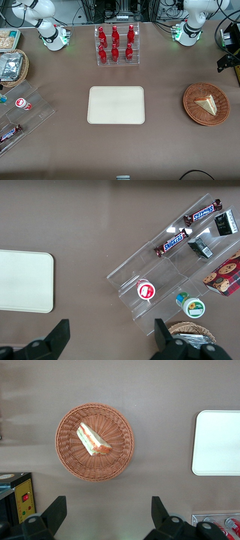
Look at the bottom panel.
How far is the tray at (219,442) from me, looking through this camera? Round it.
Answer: 0.59 m
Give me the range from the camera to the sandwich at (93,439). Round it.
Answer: 0.48 m
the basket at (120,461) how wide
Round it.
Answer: 0.29 m
